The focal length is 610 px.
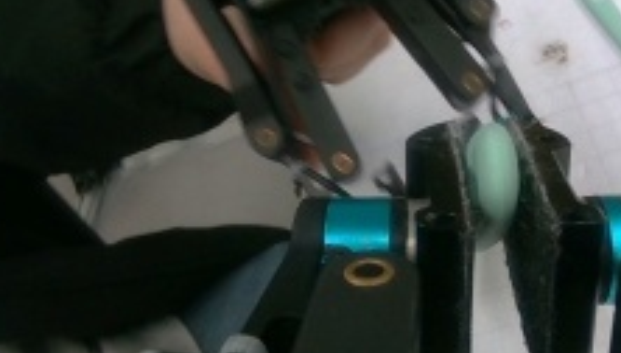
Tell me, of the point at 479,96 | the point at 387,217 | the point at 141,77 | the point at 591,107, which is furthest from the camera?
the point at 591,107

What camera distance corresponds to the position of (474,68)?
16.9cm

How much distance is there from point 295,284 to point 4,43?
0.270 m

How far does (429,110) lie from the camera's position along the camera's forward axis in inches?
15.05

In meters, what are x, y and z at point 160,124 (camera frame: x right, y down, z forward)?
(-0.070, -0.025, 0.309)

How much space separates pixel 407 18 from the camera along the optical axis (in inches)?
6.73

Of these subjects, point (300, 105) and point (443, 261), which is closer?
point (443, 261)

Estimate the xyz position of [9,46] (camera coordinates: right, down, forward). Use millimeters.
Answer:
(-133, -60, 300)

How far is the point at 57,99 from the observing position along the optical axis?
0.305 m

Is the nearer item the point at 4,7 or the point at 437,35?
the point at 437,35

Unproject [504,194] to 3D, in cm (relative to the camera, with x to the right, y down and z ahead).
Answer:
(3.0, 0.3, 9.0)

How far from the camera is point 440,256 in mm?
79

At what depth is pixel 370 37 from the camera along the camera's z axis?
0.747 ft

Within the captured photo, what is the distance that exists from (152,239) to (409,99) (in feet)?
0.659

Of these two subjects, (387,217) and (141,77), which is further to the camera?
(141,77)

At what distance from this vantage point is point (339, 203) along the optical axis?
9.0 cm

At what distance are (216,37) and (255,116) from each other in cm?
2.6

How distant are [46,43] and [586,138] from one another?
10.45 inches

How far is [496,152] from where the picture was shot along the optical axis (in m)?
0.091

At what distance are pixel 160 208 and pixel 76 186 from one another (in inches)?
13.05

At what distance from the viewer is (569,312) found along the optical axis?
0.078 meters

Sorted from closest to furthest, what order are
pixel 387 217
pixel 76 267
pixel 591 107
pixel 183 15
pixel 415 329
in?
pixel 415 329 → pixel 387 217 → pixel 183 15 → pixel 591 107 → pixel 76 267

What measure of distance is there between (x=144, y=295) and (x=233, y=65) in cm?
29.7
